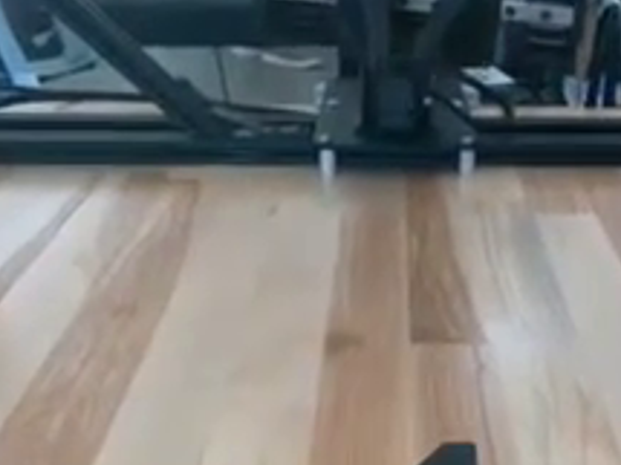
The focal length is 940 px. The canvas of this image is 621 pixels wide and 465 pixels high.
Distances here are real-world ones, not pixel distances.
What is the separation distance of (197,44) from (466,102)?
472 millimetres

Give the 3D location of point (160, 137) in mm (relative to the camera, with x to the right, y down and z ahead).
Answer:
(-111, -71, 773)

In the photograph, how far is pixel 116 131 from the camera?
0.798 m

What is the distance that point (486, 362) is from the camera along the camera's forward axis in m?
0.459

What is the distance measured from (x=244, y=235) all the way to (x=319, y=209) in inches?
2.61

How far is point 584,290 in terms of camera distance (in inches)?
20.94

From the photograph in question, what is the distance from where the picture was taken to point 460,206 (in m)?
0.661

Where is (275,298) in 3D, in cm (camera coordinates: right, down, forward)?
(-1.7, 3.8, 53.7)

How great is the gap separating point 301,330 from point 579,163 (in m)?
0.344

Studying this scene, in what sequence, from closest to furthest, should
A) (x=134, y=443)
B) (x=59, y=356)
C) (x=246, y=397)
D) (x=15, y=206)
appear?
1. (x=134, y=443)
2. (x=246, y=397)
3. (x=59, y=356)
4. (x=15, y=206)

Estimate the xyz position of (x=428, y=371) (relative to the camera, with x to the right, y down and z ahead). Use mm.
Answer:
(58, 67, 456)

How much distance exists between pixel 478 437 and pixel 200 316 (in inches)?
7.18

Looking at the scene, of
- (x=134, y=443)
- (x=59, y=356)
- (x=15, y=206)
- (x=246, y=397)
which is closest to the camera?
(x=134, y=443)

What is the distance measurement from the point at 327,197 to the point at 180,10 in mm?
523

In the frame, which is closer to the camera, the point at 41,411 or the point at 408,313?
the point at 41,411

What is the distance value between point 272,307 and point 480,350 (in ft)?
0.392

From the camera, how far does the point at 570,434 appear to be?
397 millimetres

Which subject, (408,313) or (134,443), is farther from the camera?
(408,313)

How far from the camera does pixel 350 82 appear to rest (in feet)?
2.848

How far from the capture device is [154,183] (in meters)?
0.722

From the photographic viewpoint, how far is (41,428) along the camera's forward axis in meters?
0.425

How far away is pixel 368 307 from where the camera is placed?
520 mm
